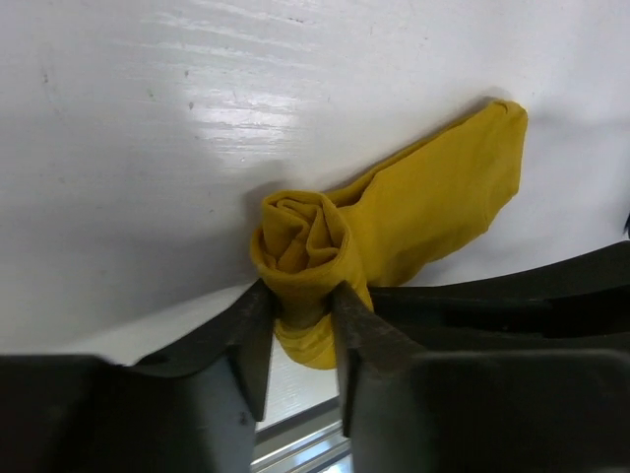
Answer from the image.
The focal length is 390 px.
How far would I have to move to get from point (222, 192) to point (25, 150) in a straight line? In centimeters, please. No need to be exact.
About 5cm
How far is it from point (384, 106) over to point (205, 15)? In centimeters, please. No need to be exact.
About 7cm
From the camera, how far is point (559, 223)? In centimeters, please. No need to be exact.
About 32cm
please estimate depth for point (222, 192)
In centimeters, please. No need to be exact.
About 13cm
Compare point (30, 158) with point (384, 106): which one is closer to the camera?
Point (30, 158)
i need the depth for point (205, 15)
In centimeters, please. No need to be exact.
About 9cm
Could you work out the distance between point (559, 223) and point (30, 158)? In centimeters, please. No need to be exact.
About 35cm
